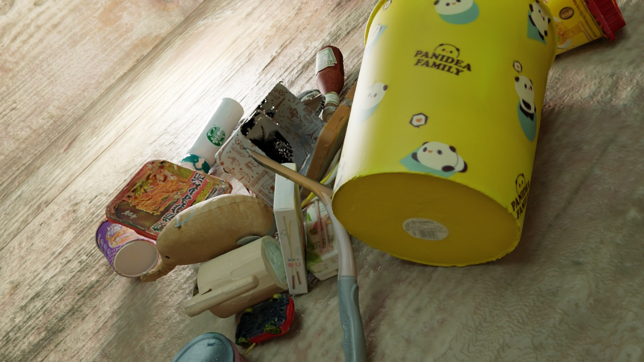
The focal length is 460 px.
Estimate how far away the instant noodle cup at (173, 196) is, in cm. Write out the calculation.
Endpoints: (106, 216), (232, 188)
Physical span: about 23.8 cm
Span in pixels = sqrt((232 - 106)^2 + (216 - 188)^2) = 129 px
Depth = focal length * physical span / span in pixels = 460 * 23.8 / 129 = 84.9 cm
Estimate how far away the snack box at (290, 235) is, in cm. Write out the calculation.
Endpoints: (283, 177), (298, 294)
Physical span: about 15.1 cm
Span in pixels = sqrt((298 - 283)^2 + (294 - 177)^2) = 118 px
Depth = focal length * physical span / span in pixels = 460 * 15.1 / 118 = 58.9 cm
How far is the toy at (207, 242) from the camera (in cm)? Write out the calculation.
Endpoints: (140, 277), (275, 223)
Physical span: about 21.5 cm
Span in pixels = sqrt((275 - 140)^2 + (277 - 223)^2) = 145 px
Depth = focal length * physical span / span in pixels = 460 * 21.5 / 145 = 68.2 cm
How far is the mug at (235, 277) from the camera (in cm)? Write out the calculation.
Endpoints: (184, 307), (284, 264)
Physical span: about 14.6 cm
Span in pixels = sqrt((284 - 184)^2 + (307 - 264)^2) = 109 px
Depth = focal length * physical span / span in pixels = 460 * 14.6 / 109 = 61.6 cm
